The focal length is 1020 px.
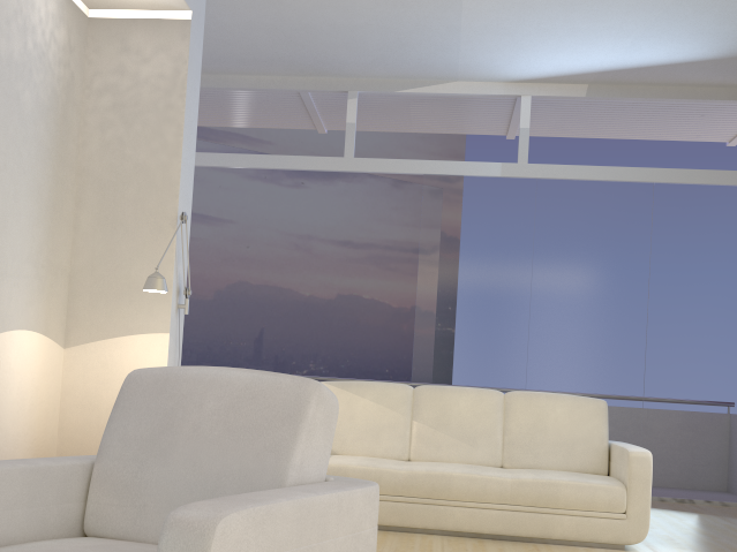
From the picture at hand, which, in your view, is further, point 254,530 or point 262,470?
point 262,470

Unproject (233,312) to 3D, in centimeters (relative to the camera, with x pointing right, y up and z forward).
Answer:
(-187, -51, 1408)

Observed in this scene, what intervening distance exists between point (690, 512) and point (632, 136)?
412 centimetres

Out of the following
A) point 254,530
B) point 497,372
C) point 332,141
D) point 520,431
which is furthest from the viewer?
point 332,141

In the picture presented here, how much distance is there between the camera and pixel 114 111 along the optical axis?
680 centimetres

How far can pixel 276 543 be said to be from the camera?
2.15 metres

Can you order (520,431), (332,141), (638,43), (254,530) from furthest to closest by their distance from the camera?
(332,141) > (638,43) > (520,431) > (254,530)

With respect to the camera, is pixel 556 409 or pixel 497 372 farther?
pixel 497 372

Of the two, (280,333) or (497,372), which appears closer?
(497,372)

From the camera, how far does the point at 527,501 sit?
19.0 feet

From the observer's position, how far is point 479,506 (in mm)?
5800

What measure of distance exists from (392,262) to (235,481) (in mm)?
13224

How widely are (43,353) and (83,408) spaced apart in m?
0.52

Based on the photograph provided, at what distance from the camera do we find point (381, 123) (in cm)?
1057

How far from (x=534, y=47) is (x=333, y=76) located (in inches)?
75.3

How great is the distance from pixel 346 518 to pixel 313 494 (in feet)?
0.60

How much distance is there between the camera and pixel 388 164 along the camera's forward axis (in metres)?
9.26

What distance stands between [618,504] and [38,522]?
155 inches

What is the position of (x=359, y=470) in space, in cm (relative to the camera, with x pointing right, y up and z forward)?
(-5, -113, 587)

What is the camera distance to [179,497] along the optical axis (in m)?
2.60

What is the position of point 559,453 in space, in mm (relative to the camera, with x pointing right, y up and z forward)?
(1178, -1097, 6338)

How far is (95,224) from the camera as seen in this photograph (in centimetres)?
673

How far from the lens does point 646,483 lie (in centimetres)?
575
